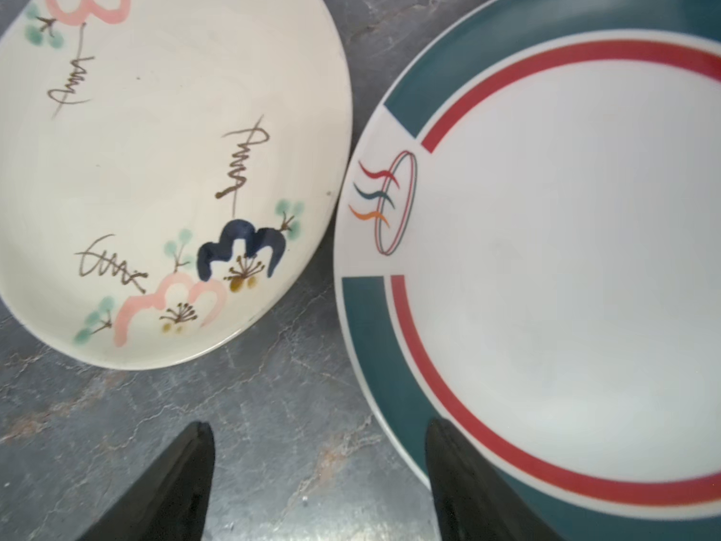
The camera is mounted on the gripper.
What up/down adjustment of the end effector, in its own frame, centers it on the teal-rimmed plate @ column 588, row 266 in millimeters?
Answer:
up: 27
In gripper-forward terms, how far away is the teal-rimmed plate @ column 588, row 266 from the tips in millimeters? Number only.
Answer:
47
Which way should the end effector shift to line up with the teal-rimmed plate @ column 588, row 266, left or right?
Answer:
right
